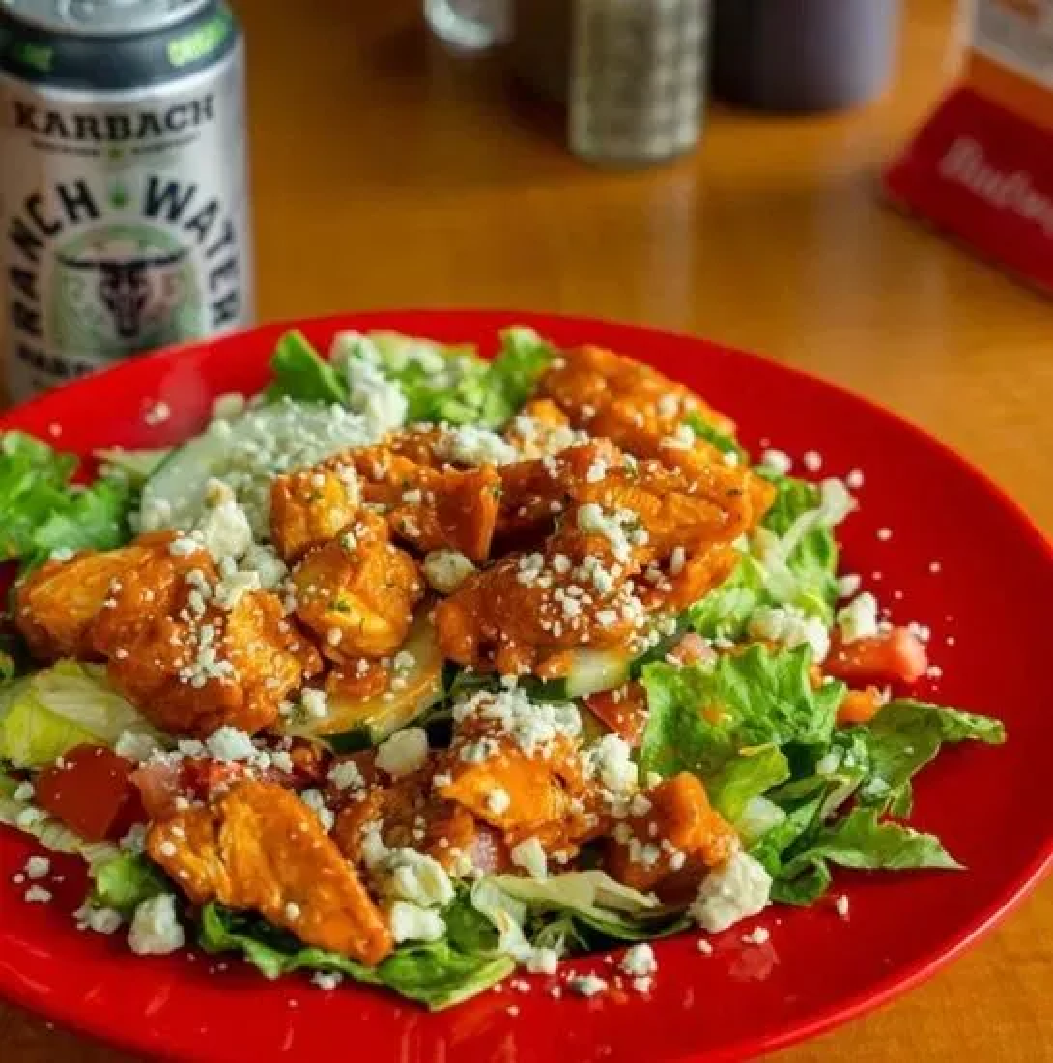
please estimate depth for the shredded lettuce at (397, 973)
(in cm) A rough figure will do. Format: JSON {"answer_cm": 63}
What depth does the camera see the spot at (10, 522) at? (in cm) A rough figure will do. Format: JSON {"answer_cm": 75}
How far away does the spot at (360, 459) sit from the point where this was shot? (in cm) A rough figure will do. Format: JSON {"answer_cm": 73}
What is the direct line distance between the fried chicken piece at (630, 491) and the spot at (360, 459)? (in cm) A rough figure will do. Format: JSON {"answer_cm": 7}
